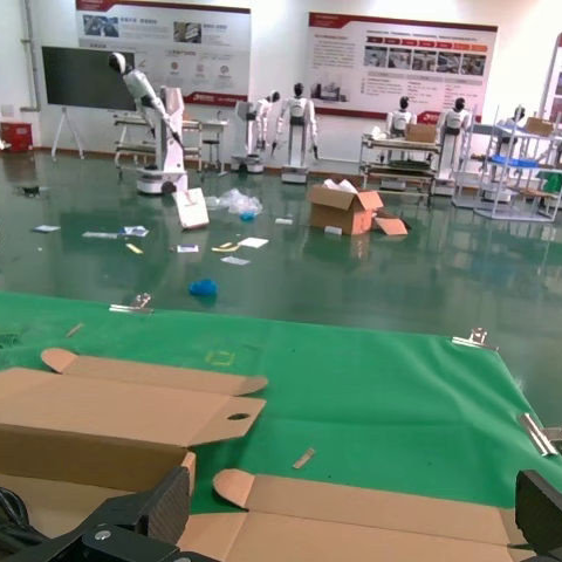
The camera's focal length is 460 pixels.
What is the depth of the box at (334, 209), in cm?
451.1
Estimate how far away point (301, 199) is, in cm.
564.3
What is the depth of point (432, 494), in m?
0.452
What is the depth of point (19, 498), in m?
0.386
